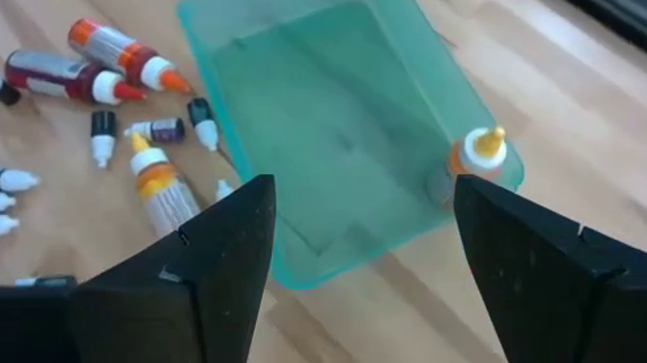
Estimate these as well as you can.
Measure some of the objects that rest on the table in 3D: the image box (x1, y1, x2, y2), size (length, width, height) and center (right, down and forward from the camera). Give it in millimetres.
1. small purple bottle: [125, 118, 185, 143], [47, 17, 18], [-141, -41, 364] mm
2. dark red bottle: [5, 50, 146, 105], [116, 32, 34], [-213, -83, 370] mm
3. small black dropper bottle: [91, 110, 117, 169], [48, 19, 16], [-184, -34, 363] mm

